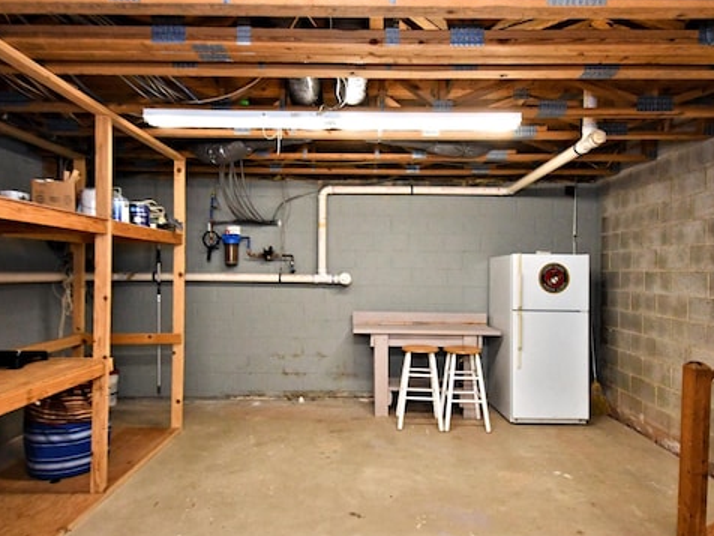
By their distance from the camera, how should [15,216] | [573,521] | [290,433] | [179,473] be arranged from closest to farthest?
[15,216] < [573,521] < [179,473] < [290,433]

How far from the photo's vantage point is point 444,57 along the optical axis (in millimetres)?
1986

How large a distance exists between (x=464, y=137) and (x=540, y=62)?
0.89 m

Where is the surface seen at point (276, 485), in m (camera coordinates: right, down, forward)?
(-0.48, 1.31, 2.57)

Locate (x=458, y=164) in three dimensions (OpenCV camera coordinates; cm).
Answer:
(91, -92, 386)

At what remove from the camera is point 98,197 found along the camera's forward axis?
2480 mm

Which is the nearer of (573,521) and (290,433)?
(573,521)

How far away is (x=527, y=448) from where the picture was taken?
3.12 m

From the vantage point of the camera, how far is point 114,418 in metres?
3.76

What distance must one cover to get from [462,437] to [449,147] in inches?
87.7

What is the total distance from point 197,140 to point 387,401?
2.67 m

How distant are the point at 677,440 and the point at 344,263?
10.1 ft

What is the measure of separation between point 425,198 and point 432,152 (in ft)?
3.60

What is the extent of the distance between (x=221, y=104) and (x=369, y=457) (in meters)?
2.57

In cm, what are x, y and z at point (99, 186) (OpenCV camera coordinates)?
(-146, -46, 248)

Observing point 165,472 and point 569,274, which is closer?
point 165,472

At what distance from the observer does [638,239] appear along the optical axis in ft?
11.9

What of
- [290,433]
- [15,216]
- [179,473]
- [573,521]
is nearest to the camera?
[15,216]

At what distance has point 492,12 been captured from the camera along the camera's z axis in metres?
1.66

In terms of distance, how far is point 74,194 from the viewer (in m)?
2.37

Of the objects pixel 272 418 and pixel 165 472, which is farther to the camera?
pixel 272 418

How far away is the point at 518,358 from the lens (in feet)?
11.7

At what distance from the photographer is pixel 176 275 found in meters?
3.41
